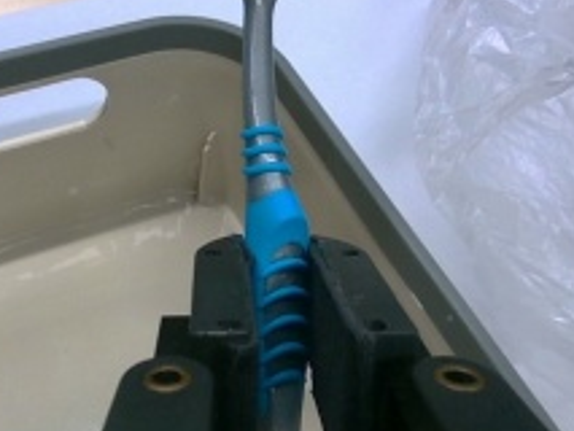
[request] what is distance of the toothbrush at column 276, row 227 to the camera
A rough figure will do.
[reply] around 4 inches
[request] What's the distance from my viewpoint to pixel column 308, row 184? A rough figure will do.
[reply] around 8 inches
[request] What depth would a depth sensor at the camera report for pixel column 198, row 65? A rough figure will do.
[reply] around 8 inches
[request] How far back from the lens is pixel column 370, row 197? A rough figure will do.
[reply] around 7 inches
